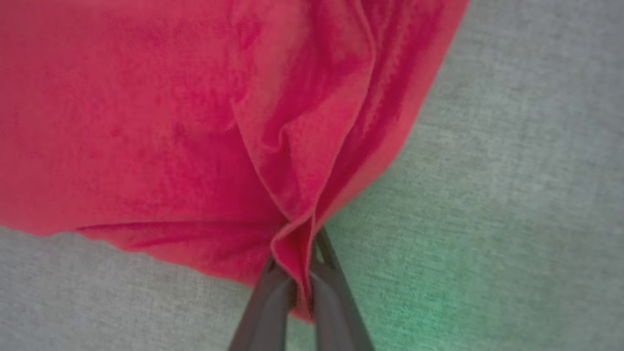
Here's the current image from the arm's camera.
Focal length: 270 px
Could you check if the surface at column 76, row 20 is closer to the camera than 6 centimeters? no
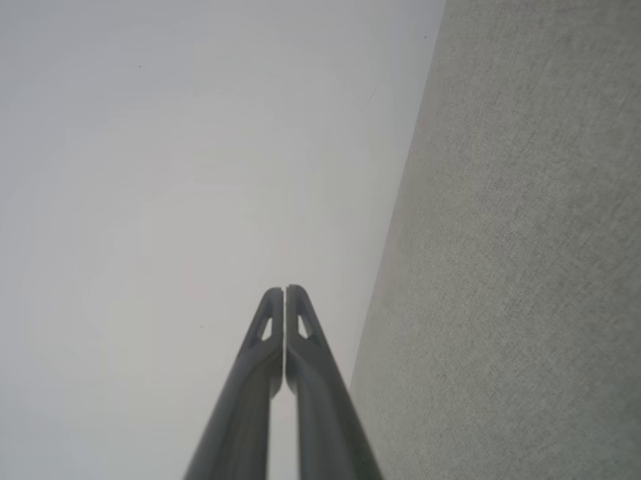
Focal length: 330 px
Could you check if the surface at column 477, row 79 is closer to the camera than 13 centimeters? no
